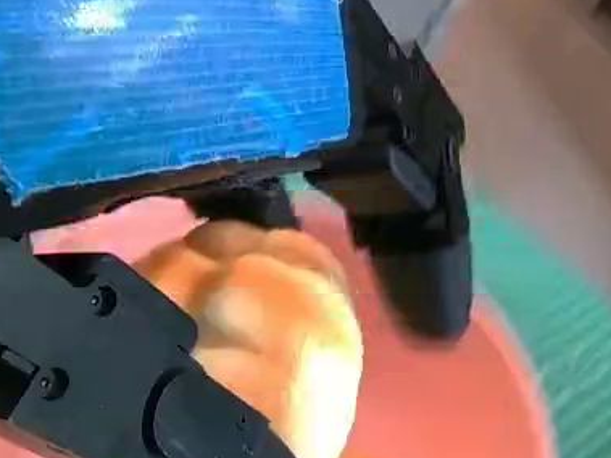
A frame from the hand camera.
the spot at pixel 389,387 camera depth (cm):
26.2
foreground pick, the spot at pixel 123,247 vs the spot at pixel 536,300:
spot at pixel 123,247
the spot at pixel 494,237 range from camera (cm):
41.5
the spot at pixel 574,439 camera depth (cm):
30.0
the spot at pixel 444,365 compared to the spot at pixel 584,287, nearer:
spot at pixel 444,365
the spot at pixel 584,287 → the spot at pixel 574,439 length (cm):
11.9
point-to-point distance the spot at pixel 536,300–the spot at pixel 494,237 (cm):
5.8
direct distance the spot at pixel 123,247–the spot at pixel 444,365 (cm):
13.6
